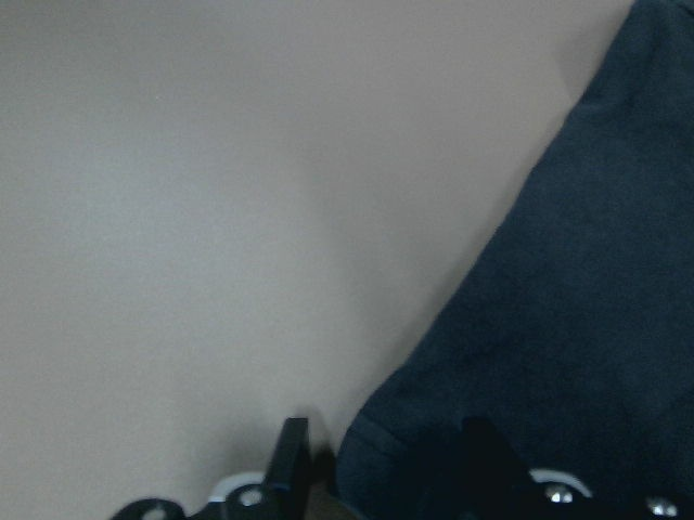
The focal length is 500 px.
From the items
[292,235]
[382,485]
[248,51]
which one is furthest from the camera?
[248,51]

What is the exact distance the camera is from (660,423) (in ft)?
0.588

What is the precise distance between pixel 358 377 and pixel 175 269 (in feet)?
0.257

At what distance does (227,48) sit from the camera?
219 millimetres

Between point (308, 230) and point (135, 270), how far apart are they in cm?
6.6

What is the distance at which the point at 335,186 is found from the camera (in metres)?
0.200

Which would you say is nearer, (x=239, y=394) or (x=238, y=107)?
(x=239, y=394)

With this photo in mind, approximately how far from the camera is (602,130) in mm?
217

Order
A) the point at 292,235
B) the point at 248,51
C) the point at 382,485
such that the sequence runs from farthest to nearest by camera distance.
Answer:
the point at 248,51 → the point at 292,235 → the point at 382,485

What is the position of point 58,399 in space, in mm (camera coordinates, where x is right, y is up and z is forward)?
(-100, -47, 173)

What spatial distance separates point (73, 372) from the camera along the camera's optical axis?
0.579ft

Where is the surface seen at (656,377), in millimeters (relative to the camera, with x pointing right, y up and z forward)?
(113, -42, 184)

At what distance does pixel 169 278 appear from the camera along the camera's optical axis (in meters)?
0.186

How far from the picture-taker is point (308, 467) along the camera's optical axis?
0.507 ft

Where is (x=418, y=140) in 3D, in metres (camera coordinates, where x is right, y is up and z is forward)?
(0.029, 0.051, 0.210)

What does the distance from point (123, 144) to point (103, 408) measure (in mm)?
102

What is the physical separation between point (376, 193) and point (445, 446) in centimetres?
9.8

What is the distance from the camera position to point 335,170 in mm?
202

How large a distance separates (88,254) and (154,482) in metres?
0.085

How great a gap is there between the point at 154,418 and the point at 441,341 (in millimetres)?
106

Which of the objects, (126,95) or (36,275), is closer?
(36,275)

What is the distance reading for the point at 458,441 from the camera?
168mm

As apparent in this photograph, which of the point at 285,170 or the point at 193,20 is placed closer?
the point at 285,170
